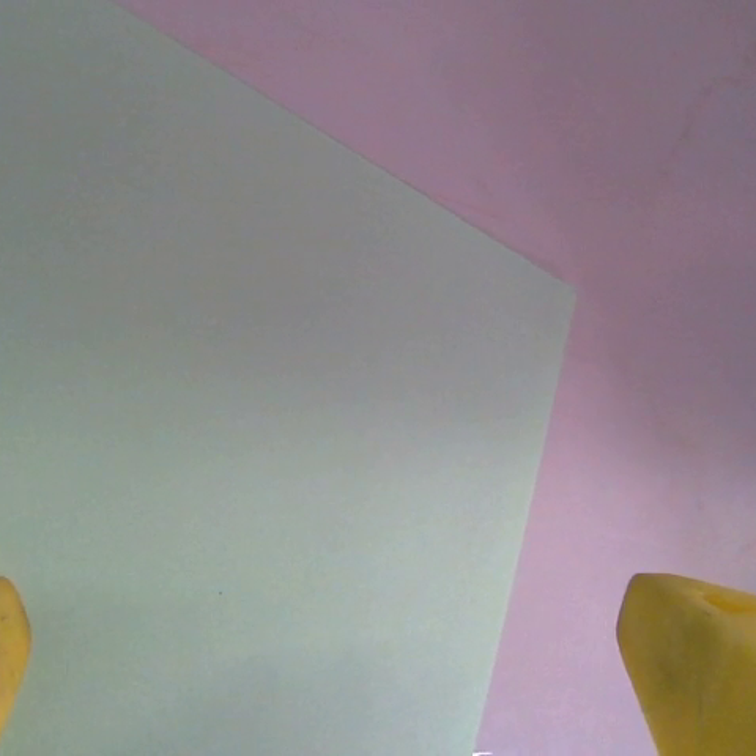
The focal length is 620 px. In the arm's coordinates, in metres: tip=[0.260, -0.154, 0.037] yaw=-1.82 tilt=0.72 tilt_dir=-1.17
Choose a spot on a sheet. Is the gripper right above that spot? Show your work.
Sheet: at (196, 394)
Where the gripper would land: (240, 564)
Gap right in the picture ≈ -0.008 m
Gap up in the picture ≈ 0.032 m
Picture right, in the arm's axes = (cos(yaw), sin(yaw)) = (cos(-1.82), sin(-1.82)) = (-0.247, -0.969)
Picture up, in the arm's axes = (-sin(yaw), cos(yaw)) = (0.969, -0.247)
Move = gap right × picture right + gap up × picture up = -0.008 × (-0.247, -0.969) + 0.032 × (0.969, -0.247) = (0.033, 0.000) m
New position = tip + move = (0.260, -0.154) + (0.033, 0.000) = (0.293, -0.154) m
Length of the move = √(0.033² + 0.000²) = 0.033 m
Lined up (within 0.02 m)? 0.033 ≥ 0.02, so no
